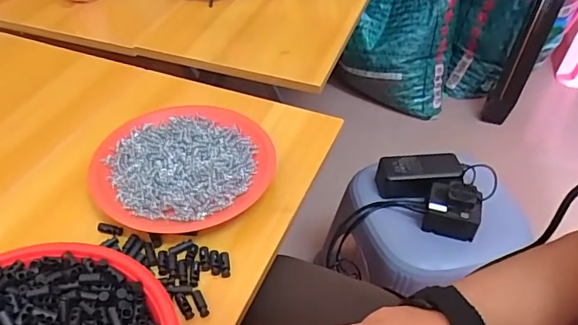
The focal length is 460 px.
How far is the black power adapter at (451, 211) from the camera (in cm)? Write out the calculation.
Edge pixels: (461, 181), (447, 237)
Actual size ≈ 9.0 cm
Apparent size = √((461 − 447)² + (237 − 181)²) = 58 px
Distance from the camera = focal length × actual size ÷ apparent size = 460 × 9.0 ÷ 58 = 71.4 cm
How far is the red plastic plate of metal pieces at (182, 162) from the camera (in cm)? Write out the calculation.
Edge pixels: (88, 169), (276, 169)
Actual size ≈ 20.6 cm
Apparent size = 276 − 88 = 188 px
Distance from the camera = focal length × actual size ÷ apparent size = 460 × 20.6 ÷ 188 = 50.4 cm
